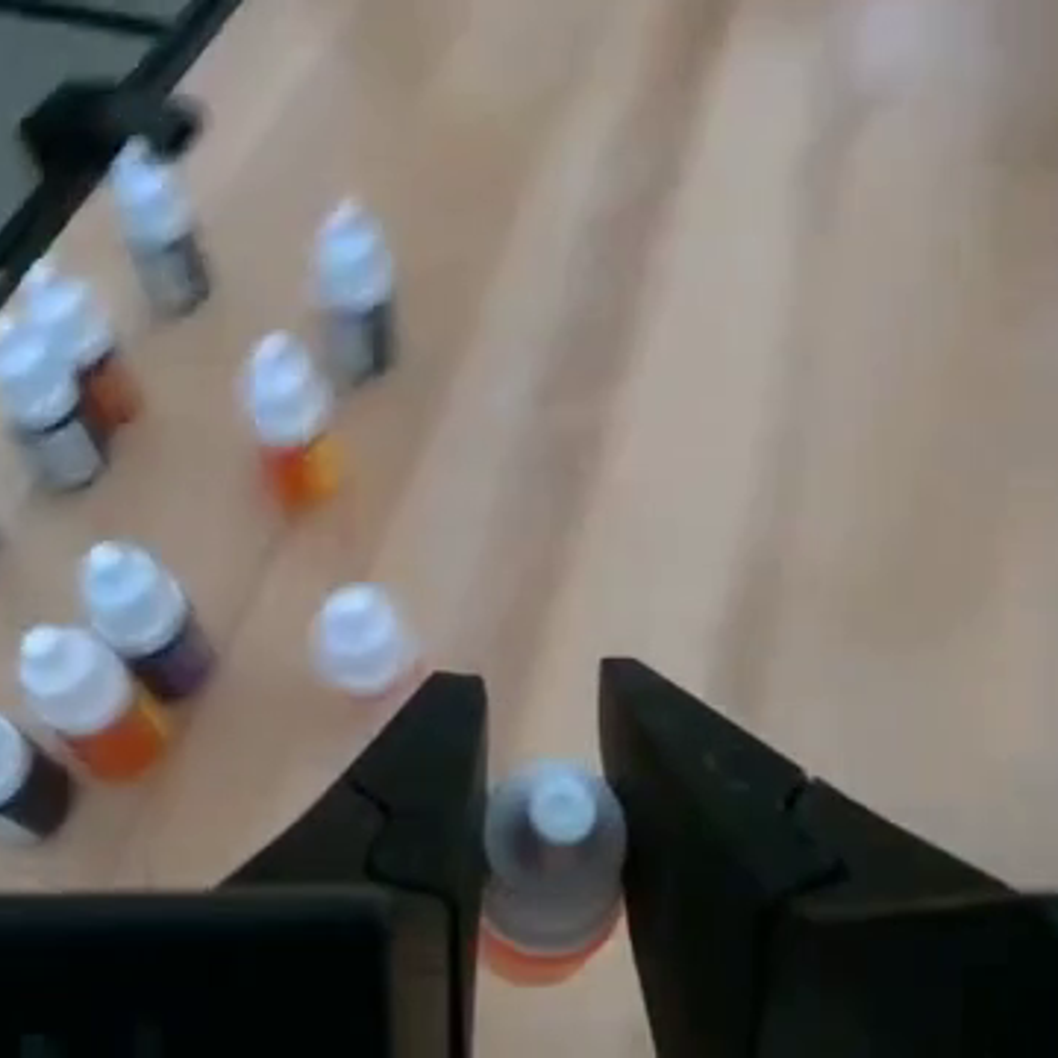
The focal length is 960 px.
For a two-finger grasp, how wide is the white cap at (362, 642)?
Answer: 2.0 centimeters
How far apart, point to point, are the small orange bottle at (283, 386) and the white cap at (362, 642)?
a) 11.9 centimeters
b) 6.6 centimeters
Answer: b
Give me the width of the small orange bottle at (283, 386), please.
Answer: 1.8 centimeters
What is the distance between the camera and the small orange bottle at (283, 386)?
a) 10.3 centimeters
b) 21.2 centimeters
Answer: b
